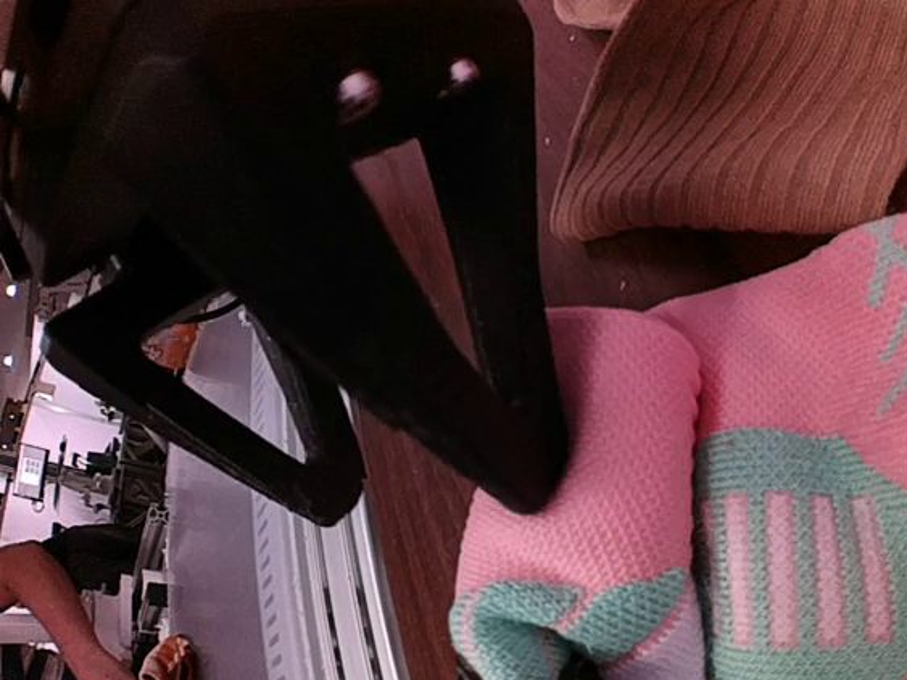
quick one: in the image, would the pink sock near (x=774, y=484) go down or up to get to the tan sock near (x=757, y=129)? up
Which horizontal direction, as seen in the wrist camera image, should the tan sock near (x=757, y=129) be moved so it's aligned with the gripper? left
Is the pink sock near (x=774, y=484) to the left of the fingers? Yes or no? No.
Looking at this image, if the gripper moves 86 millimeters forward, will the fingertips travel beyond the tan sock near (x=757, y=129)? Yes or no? Yes.
